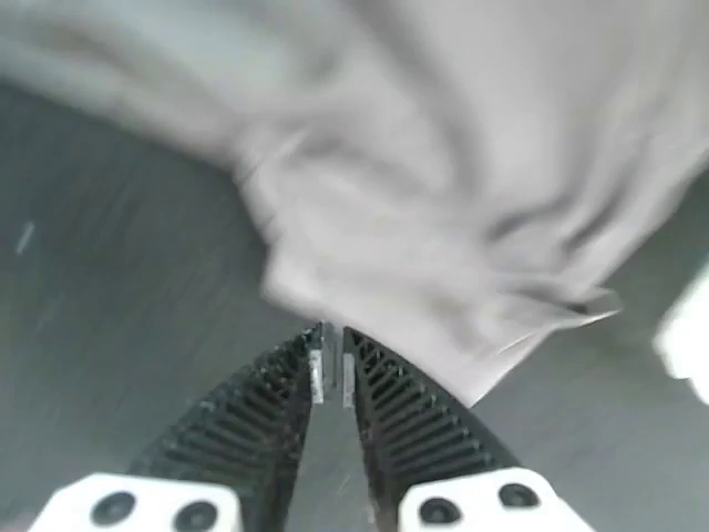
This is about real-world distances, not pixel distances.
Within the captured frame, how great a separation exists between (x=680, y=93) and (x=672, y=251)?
0.198 ft

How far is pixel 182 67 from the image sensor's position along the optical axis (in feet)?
0.57

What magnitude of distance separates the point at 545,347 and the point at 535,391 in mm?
23

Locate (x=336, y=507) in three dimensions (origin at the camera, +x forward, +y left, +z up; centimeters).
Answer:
(25.3, 0.6, -12.4)

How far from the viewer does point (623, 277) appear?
203mm

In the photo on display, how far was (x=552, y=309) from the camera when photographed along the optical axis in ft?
0.69

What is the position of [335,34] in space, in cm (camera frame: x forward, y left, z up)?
(17.0, 0.5, 7.5)

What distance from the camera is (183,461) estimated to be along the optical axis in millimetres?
85

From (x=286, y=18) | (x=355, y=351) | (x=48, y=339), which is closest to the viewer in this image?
(x=355, y=351)

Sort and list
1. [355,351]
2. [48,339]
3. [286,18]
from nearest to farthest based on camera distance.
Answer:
[355,351] → [286,18] → [48,339]

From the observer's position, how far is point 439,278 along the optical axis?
0.20 meters

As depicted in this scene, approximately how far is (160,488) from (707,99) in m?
0.20

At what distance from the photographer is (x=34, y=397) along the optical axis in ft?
0.75

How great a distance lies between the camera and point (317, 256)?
0.659ft

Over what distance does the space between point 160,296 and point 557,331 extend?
6.58 inches

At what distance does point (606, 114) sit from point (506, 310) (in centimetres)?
8.2

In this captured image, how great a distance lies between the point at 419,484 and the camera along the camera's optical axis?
82 mm

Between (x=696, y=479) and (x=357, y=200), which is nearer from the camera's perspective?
(x=357, y=200)

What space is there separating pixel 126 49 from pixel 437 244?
13.1cm

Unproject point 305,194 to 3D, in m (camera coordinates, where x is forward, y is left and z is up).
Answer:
(0.192, 0.017, 0.024)

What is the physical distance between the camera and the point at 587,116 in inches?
7.04

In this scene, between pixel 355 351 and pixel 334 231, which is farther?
pixel 334 231
